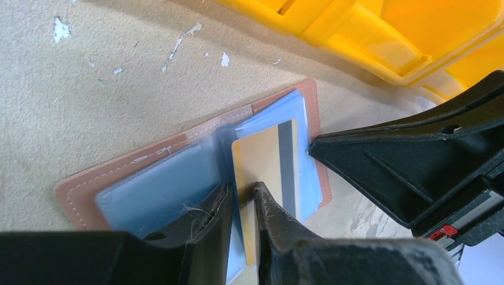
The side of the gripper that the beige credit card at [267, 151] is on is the right.
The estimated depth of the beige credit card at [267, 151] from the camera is 16cm.
